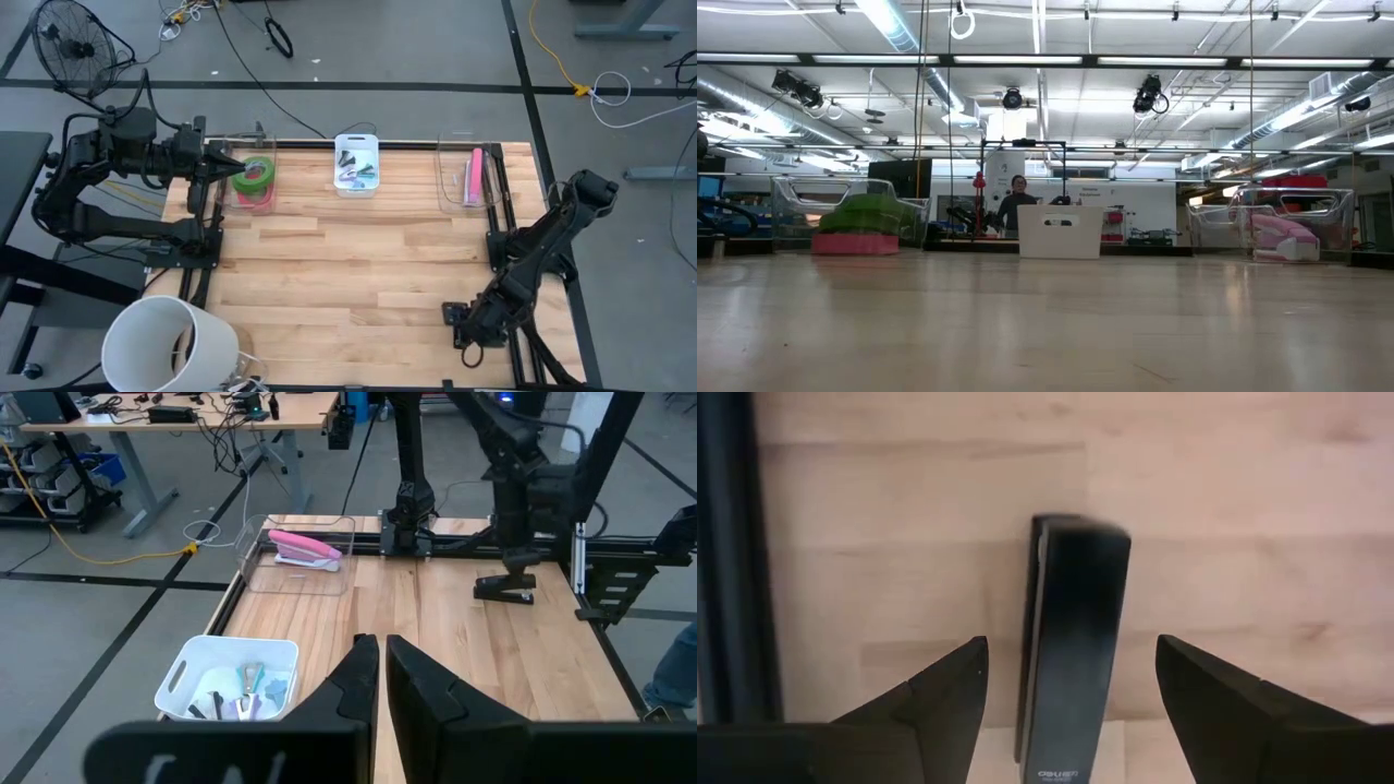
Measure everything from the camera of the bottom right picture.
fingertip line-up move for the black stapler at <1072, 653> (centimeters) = left 0.0, then down 0.8
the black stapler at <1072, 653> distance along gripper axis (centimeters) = 1.1
